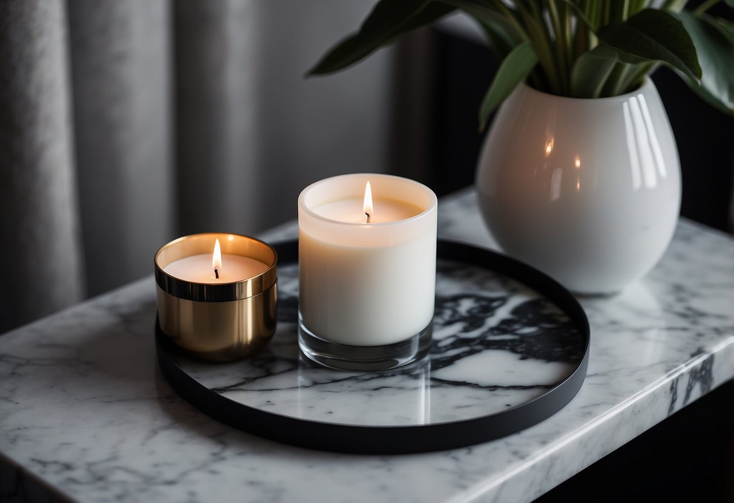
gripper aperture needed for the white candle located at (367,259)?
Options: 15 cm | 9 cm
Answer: 9 cm
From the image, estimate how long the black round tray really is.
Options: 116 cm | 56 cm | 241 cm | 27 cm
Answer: 27 cm
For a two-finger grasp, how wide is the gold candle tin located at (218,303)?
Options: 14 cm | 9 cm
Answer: 9 cm
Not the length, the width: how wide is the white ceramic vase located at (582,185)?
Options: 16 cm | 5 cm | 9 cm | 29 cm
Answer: 16 cm
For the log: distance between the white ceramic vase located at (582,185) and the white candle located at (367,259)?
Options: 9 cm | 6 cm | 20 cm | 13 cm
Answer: 20 cm
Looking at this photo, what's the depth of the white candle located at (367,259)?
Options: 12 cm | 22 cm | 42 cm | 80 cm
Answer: 80 cm
